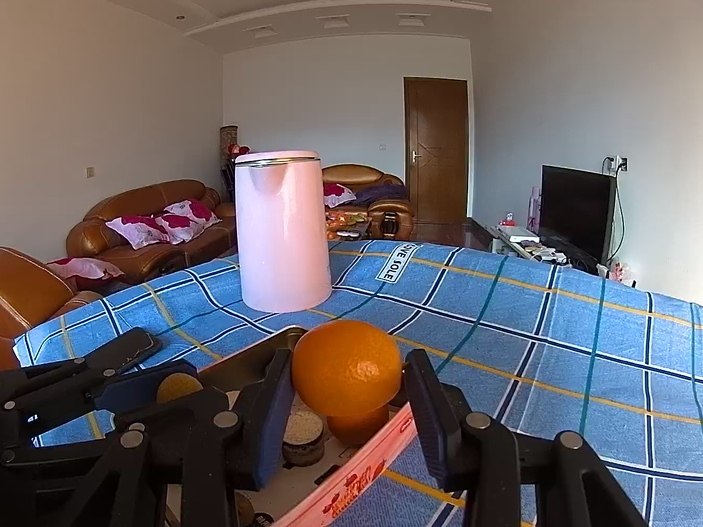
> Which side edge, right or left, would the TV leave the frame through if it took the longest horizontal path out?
Left.
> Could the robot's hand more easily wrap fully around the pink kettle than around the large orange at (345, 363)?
No.
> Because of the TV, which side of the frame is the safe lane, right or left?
Left.
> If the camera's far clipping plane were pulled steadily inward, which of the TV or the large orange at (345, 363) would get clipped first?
The TV.
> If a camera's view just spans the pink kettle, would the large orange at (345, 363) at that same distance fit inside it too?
Yes.
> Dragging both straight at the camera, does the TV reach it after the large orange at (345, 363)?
Yes.
